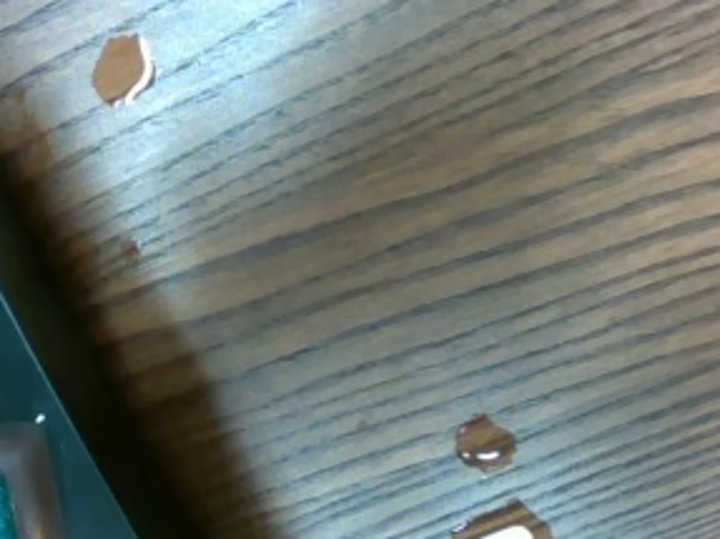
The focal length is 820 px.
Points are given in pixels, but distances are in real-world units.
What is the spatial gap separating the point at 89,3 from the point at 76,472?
0.110 metres

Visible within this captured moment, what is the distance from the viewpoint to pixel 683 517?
21.0 cm

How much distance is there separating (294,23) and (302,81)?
1.2 centimetres

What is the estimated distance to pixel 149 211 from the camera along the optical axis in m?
0.186

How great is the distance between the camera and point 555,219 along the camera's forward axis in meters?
0.189

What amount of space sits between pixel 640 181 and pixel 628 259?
0.018 metres

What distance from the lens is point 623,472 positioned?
206mm

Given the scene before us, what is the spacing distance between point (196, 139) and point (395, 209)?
47 millimetres

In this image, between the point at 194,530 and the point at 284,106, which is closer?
the point at 284,106

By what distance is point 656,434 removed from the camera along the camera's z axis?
0.668ft

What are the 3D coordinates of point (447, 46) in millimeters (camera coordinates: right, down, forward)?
(19, -49, 178)

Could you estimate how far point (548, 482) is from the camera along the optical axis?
20.6cm

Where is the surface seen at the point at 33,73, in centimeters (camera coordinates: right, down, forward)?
(-7.1, -4.2, 17.7)

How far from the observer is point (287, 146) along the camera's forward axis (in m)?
0.183

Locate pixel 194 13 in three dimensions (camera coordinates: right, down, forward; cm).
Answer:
(-3.5, -5.5, 17.5)

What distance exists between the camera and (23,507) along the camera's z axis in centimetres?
17.9

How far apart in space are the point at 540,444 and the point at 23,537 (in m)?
0.124

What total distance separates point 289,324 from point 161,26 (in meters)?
0.073

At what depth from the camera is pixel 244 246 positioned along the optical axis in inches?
7.42

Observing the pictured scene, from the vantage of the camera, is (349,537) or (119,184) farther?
(349,537)

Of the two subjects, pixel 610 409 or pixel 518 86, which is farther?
pixel 610 409
